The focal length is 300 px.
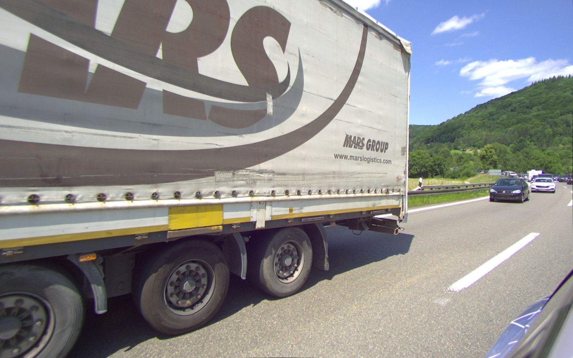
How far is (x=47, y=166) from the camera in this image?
2.05 m

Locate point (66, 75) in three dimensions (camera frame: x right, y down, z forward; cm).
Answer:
(-156, -70, 214)

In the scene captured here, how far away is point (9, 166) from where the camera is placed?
76.1 inches

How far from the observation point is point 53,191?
2.08 metres

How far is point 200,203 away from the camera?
2.83m

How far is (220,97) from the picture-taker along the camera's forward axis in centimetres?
297

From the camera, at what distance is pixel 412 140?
569 cm

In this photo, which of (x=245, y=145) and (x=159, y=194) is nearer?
(x=159, y=194)

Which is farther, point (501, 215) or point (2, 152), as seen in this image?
point (501, 215)

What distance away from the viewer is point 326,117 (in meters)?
4.04

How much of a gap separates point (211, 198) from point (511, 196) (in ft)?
66.6

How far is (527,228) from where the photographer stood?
27.8 feet

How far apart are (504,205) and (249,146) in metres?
16.6

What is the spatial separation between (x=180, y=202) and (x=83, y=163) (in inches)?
31.6

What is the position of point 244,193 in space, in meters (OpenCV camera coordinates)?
(-0.41, 0.19, 3.16)

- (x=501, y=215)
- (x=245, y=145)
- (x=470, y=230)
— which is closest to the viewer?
(x=245, y=145)

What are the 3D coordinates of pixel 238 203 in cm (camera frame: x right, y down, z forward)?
(-46, 28, 311)

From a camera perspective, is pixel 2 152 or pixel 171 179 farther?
pixel 171 179

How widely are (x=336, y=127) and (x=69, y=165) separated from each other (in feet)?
10.2

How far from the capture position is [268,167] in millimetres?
3379

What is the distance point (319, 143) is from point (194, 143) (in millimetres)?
1761

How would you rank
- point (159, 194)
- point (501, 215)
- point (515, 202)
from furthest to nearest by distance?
point (515, 202)
point (501, 215)
point (159, 194)

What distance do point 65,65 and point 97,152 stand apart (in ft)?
2.03
